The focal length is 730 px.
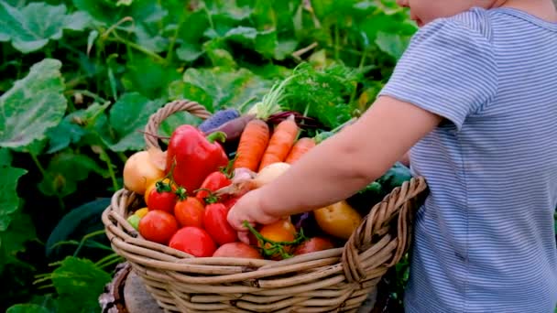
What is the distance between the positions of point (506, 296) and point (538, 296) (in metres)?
0.08

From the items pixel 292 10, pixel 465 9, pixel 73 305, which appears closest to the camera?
pixel 465 9

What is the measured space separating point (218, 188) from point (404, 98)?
457 mm

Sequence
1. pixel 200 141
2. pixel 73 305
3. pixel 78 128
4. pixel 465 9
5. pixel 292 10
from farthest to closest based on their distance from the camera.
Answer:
1. pixel 292 10
2. pixel 78 128
3. pixel 73 305
4. pixel 200 141
5. pixel 465 9

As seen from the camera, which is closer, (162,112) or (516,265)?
(516,265)

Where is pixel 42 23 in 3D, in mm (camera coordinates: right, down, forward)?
(-809, -457, 2508)

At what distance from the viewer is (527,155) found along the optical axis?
121cm

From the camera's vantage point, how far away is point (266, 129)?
171cm

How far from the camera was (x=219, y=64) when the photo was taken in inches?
100

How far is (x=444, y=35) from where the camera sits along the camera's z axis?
1.11 m

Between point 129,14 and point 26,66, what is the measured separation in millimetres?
426

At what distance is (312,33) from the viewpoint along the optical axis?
2830mm

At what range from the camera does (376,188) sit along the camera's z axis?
139cm

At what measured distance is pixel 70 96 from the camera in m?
2.60

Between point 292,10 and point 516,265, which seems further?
point 292,10

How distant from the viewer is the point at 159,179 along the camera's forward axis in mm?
1523

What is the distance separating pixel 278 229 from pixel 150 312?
40 centimetres

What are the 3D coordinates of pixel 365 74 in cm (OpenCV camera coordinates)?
(32, -30, 269)

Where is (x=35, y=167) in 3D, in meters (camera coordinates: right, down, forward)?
(-0.82, 0.04, 2.46)

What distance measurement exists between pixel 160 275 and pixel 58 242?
1.08 meters

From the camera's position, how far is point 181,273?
1.25 m

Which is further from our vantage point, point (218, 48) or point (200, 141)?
point (218, 48)

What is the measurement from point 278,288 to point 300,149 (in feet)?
1.50
